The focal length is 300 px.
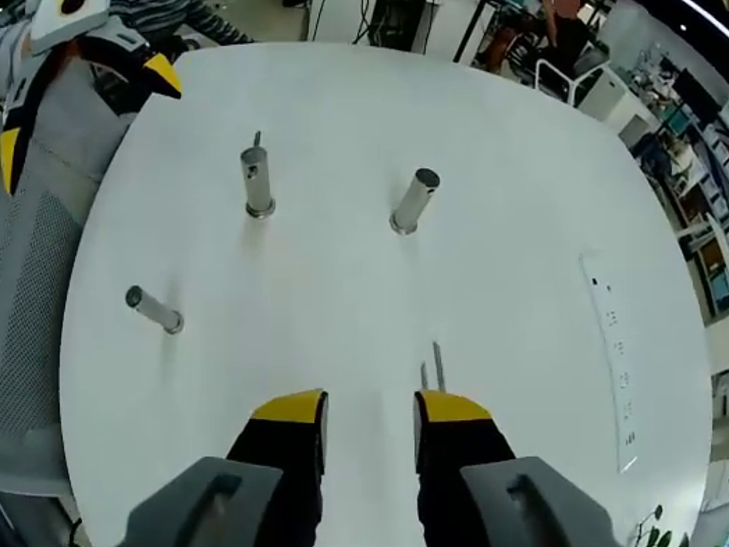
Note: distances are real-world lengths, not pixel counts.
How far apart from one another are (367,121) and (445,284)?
21.1 cm

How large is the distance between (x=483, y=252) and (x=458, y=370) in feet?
0.381

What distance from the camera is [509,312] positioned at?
0.244 m

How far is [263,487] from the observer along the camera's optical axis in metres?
0.052

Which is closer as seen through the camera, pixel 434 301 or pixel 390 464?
pixel 390 464

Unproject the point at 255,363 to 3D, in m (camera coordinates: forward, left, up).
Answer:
(0.188, 0.075, -0.063)

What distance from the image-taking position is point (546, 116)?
1.496 feet

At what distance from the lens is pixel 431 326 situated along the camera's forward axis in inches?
8.86

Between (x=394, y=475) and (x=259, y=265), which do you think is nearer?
(x=394, y=475)

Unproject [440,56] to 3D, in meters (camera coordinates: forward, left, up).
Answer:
(1.546, -0.529, 1.458)

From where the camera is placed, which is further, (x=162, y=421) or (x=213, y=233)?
(x=213, y=233)

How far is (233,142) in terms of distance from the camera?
0.871 ft

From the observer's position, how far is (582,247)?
0.307 meters

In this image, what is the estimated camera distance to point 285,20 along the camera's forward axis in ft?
6.596

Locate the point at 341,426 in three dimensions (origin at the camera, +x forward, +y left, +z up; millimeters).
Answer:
(182, 15, -105)

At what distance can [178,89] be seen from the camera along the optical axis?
161 mm

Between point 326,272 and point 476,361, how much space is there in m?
0.140

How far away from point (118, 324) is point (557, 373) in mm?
388

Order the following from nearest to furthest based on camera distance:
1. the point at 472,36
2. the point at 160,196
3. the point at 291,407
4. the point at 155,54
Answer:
the point at 291,407, the point at 155,54, the point at 160,196, the point at 472,36

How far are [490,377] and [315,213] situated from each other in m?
0.203

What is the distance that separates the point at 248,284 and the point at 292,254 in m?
0.043

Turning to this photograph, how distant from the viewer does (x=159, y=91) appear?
0.510 ft

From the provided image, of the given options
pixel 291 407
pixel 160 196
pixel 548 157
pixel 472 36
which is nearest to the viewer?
pixel 291 407
